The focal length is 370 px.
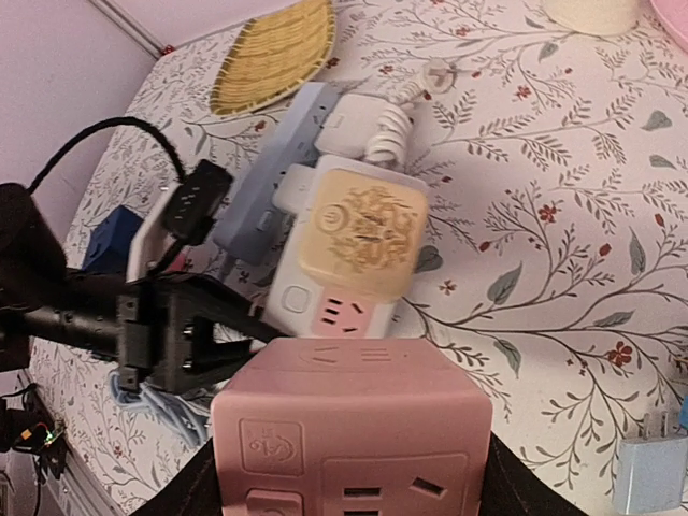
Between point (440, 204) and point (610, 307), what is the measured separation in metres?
0.14

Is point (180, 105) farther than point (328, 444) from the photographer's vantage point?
Yes

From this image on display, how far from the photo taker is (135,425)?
32.3cm

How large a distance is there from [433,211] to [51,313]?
28.0cm

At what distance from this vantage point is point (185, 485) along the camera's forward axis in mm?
61

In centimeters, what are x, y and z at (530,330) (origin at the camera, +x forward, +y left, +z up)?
(20.7, -11.5, -4.7)

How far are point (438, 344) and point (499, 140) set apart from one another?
0.527ft

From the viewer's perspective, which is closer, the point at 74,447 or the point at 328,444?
the point at 328,444

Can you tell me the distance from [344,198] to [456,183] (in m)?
0.12

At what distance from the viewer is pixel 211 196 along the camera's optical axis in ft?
0.70

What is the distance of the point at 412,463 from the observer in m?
0.07

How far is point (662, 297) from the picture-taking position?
6.76 inches

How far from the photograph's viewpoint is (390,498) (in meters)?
0.07

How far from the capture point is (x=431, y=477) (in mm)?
65

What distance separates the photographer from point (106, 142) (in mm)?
646

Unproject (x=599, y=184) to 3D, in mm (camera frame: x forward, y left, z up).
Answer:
(213, -178, 50)

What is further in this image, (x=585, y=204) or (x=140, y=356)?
(x=585, y=204)

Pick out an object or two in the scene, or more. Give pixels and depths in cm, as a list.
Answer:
- pink cube (355,419): 6.5 cm
